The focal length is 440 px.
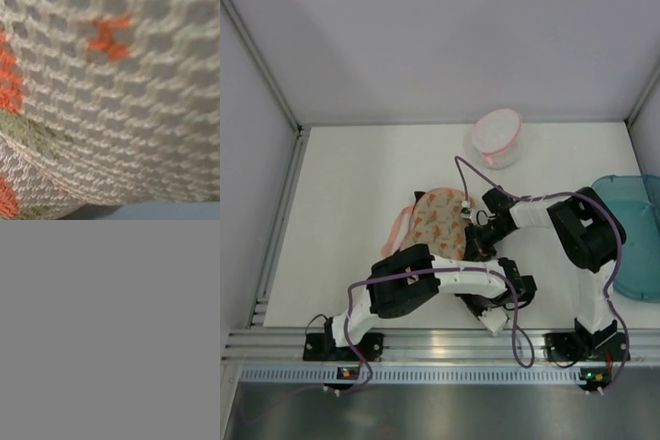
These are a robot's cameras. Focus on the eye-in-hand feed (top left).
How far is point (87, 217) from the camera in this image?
0.12 metres

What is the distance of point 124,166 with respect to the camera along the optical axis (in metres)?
0.07

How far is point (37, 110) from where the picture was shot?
0.234ft

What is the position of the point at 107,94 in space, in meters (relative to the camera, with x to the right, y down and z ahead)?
(0.000, -0.002, 0.062)

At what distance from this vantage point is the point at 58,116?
0.230 ft

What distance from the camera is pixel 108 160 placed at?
0.07 metres

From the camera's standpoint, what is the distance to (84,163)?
0.08 m

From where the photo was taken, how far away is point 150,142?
0.07 metres

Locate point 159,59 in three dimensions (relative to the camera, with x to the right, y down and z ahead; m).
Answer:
(0.006, -0.006, 0.055)

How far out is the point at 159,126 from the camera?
63 millimetres

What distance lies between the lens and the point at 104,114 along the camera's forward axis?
2.55 inches
